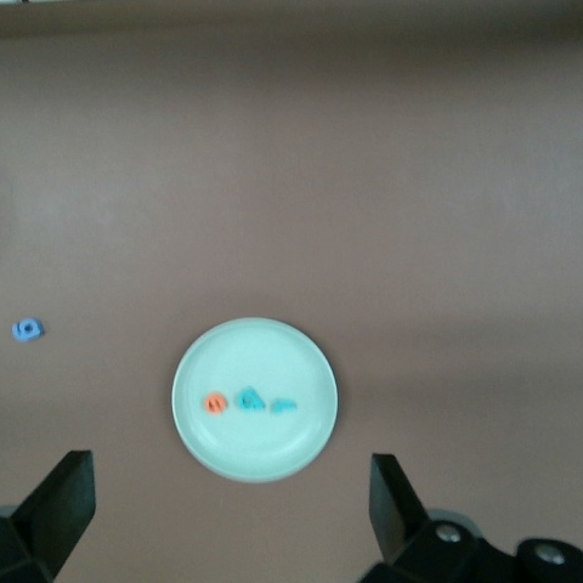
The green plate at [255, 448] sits 44 centimetres from the gripper's fingertips.
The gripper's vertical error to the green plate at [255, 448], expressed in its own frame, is 18 centimetres down.
